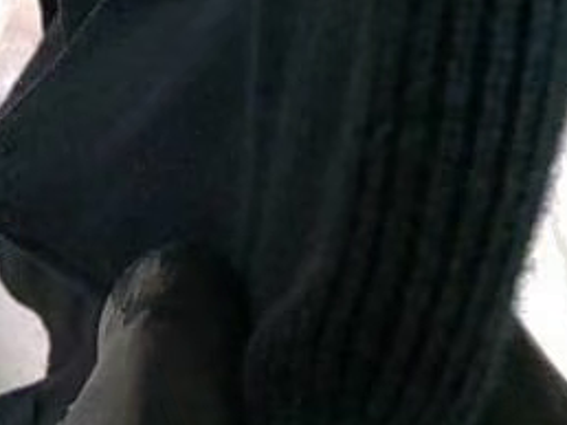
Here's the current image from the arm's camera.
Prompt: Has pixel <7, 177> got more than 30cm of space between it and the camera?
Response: no

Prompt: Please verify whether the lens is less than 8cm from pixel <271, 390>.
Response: yes

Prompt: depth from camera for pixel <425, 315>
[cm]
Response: It's roughly 5.9cm from the lens.

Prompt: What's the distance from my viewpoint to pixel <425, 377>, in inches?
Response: Roughly 2.4in.

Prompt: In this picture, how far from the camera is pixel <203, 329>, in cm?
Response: The camera is 7.1cm from pixel <203, 329>.

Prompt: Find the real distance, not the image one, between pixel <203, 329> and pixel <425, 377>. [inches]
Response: They're about 0.8in apart.

